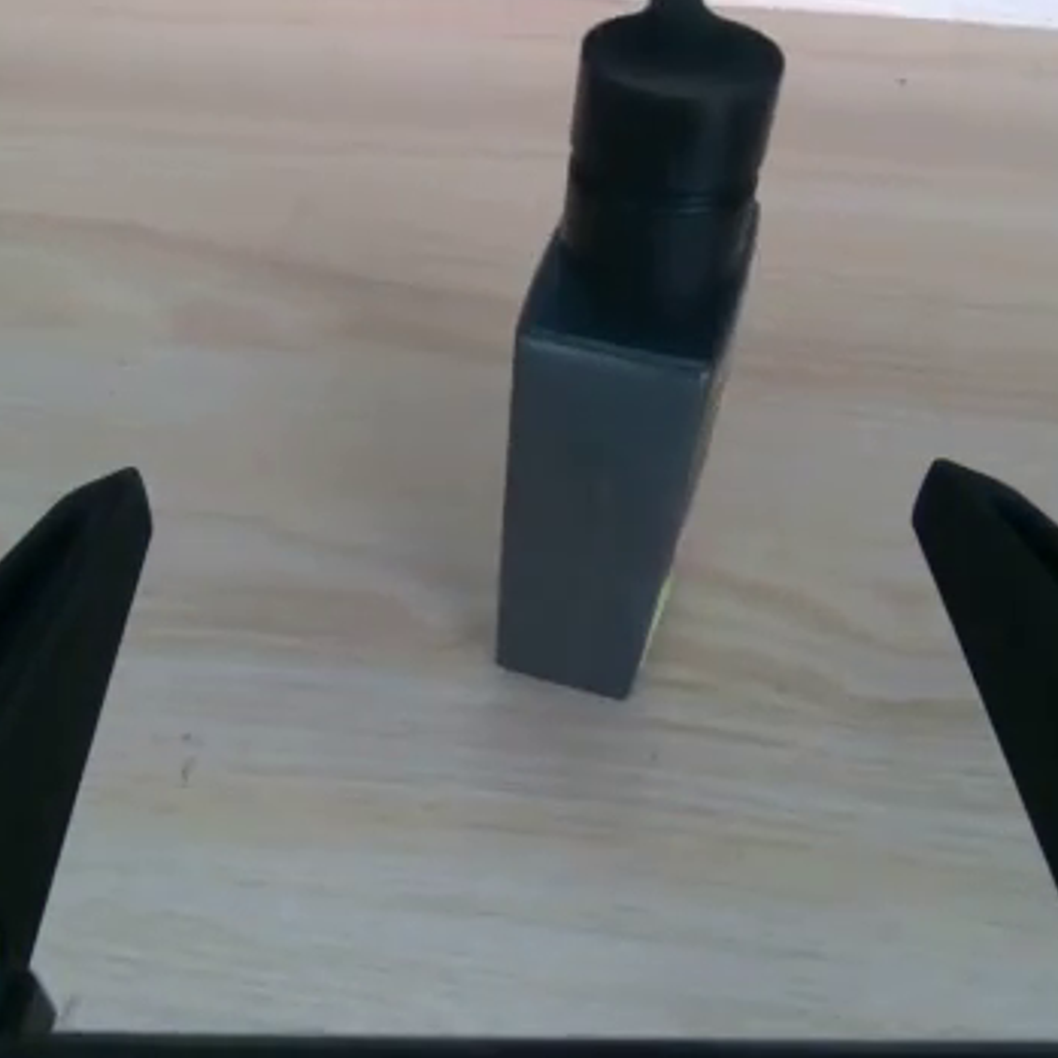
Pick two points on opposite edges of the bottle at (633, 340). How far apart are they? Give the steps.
Real size ≈ 3.3 cm
Endpoints: (522, 315), (726, 362)
Apparent size = sqrt((726 - 522)^2 + (362 - 315)^2) = 209 px
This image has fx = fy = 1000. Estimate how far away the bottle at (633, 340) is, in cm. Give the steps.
Depth = focal length * real size / apparent size = 1000 * 3.3 / 209 = 15.8 cm
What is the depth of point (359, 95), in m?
0.392
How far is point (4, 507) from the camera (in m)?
0.252
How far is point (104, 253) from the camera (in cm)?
32.3
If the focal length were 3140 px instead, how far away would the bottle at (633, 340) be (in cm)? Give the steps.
Depth = focal length * real size / apparent size = 3140 * 3.3 / 209 = 49.6 cm
